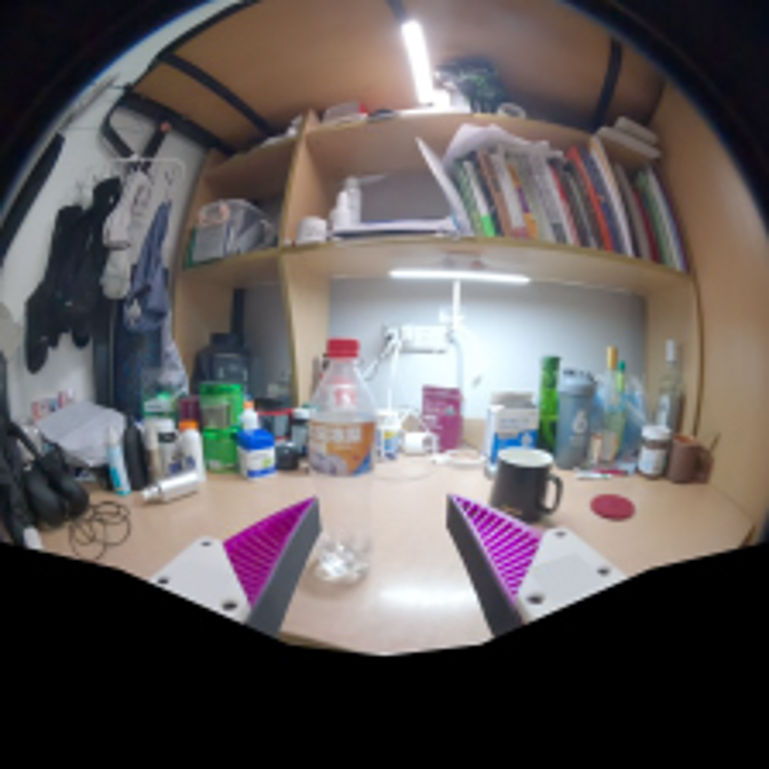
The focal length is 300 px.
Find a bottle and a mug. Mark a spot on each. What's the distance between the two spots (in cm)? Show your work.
Bottle: at (338, 420), depth ≈ 24.9 cm
Mug: at (523, 485), depth ≈ 38.2 cm
Offset in the image plane ≈ 26.5 cm
Depth offset = 38.2 - 24.9 = 13.3 cm
Distance = √(offset in the image plane² + depth offset²) = √(26.5² + 13.3²) = 29.7 cm
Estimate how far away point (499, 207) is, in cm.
51.9
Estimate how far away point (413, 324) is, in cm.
91.6
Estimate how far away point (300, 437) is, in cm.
65.4
